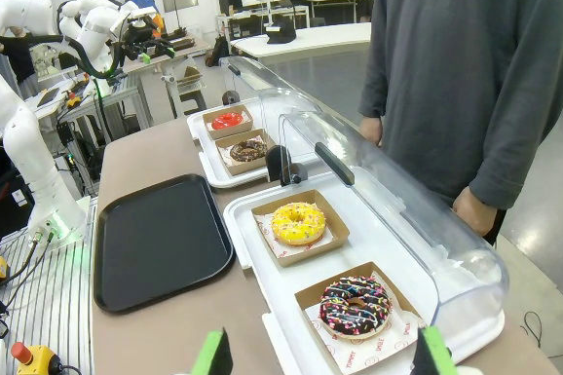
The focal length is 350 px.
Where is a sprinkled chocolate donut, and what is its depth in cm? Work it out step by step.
Pixel: (355, 308)
Edges: (320, 307), (391, 307)
Apparent size = 391 - 320 = 71 px
Physical size ≈ 9.3 cm
Distance from the camera = focal length * physical size / apparent size = 350 * 9.3 / 71 = 45.8 cm
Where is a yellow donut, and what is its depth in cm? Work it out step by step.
Pixel: (299, 224)
Edges: (272, 224), (324, 224)
Apparent size = 324 - 272 = 52 px
Physical size ≈ 8.9 cm
Distance from the camera = focal length * physical size / apparent size = 350 * 8.9 / 52 = 59.9 cm
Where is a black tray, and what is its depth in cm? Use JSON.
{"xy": [165, 243], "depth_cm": 62.4}
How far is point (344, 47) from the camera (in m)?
1.829
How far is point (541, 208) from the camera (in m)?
1.840
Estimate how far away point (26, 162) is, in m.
0.693
